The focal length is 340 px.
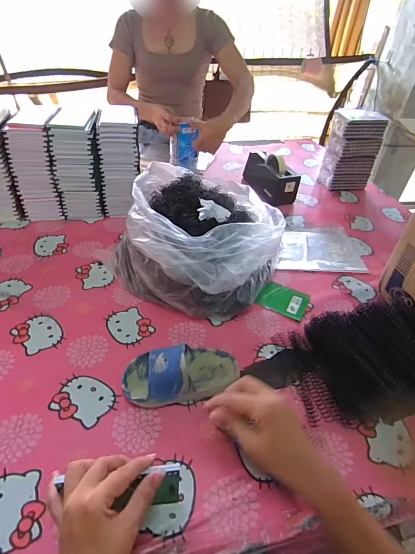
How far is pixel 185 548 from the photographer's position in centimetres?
40.8

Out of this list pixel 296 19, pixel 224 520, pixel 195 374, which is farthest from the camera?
pixel 296 19

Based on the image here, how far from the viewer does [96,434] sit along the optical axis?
0.484m

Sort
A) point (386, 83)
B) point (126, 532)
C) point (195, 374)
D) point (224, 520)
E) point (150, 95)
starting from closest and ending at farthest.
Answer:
point (126, 532) → point (224, 520) → point (195, 374) → point (150, 95) → point (386, 83)

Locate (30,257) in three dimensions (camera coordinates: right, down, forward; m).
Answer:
(-0.391, -0.044, 0.734)

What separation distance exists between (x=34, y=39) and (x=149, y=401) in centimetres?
173.5

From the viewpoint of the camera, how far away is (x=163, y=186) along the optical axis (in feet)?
2.395

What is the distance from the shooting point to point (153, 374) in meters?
0.507

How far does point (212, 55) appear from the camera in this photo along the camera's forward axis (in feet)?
3.957

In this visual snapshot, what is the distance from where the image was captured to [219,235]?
0.584 m

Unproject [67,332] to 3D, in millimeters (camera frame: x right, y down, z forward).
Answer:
(-247, 94, 601)

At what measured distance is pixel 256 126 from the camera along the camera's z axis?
2013 millimetres

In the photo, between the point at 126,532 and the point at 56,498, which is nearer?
the point at 126,532

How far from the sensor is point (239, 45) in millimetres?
1781

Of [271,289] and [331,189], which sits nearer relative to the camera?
[271,289]

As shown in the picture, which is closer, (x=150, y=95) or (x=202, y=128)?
(x=202, y=128)

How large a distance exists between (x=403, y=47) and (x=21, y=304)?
7.203 feet

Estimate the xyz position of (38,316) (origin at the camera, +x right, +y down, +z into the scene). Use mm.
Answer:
(-309, 70, 618)

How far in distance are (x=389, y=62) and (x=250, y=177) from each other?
1.468 meters

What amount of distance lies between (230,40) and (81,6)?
85.2 centimetres

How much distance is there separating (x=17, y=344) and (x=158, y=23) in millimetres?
1133

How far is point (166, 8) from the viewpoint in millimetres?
1061

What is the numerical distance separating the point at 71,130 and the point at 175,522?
0.710 meters
